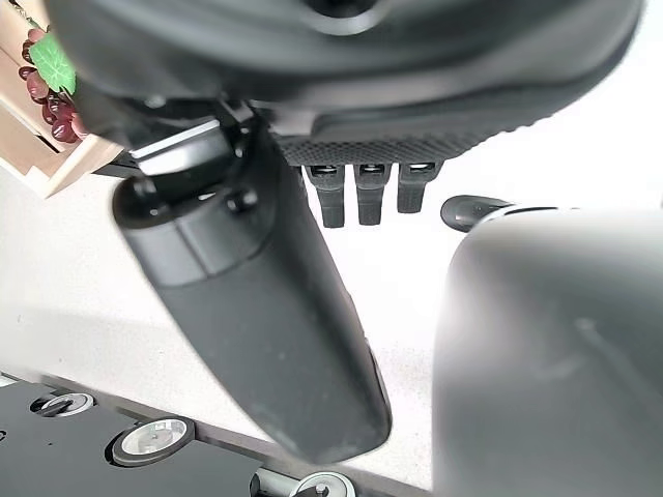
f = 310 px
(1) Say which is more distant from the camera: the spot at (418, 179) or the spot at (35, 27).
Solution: The spot at (35, 27)
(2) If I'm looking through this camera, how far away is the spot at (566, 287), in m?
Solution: 0.148 m
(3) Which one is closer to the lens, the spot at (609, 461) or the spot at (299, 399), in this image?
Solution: The spot at (299, 399)
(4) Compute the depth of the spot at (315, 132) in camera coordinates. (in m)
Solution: 0.063 m
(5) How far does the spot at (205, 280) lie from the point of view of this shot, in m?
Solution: 0.061 m
